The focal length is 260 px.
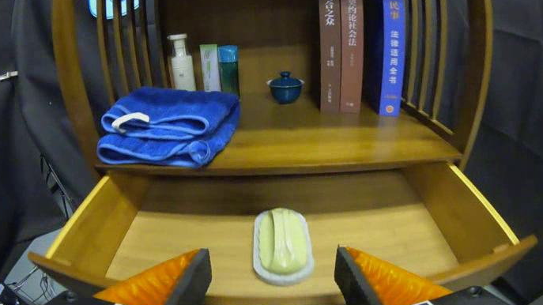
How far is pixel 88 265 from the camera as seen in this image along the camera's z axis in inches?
9.29

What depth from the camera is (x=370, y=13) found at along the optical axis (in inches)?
15.56

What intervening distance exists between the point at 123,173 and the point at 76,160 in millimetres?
1062

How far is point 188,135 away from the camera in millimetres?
310

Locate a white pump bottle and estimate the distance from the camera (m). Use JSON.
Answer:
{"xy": [181, 62], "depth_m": 0.459}

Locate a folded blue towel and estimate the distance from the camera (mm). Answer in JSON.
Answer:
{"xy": [169, 126], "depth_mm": 315}

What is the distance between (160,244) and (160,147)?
0.549ft

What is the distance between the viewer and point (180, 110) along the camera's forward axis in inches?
13.10

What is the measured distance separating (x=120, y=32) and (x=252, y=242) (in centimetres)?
44.2

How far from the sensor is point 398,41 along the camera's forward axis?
36.2cm

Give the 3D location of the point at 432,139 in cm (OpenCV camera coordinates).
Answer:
(24.5, -2.2, 34.0)

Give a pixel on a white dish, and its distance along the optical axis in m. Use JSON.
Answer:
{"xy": [258, 268], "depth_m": 0.287}

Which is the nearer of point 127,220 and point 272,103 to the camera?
point 127,220

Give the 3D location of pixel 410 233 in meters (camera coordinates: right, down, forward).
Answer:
(0.203, 0.137, 0.323)

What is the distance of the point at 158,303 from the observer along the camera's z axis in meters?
0.080

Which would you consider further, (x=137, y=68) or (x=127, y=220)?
(x=137, y=68)

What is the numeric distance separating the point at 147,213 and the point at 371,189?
386mm

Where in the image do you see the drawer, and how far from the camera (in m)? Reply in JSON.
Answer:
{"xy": [141, 235], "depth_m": 0.346}

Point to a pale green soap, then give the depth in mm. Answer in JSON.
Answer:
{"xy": [282, 240], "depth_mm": 301}

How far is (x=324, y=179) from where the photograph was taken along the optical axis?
0.457m

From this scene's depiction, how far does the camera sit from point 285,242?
0.974ft

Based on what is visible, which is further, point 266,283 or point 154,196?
point 154,196

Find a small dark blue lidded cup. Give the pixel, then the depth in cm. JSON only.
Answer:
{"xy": [285, 88], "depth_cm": 47.4}
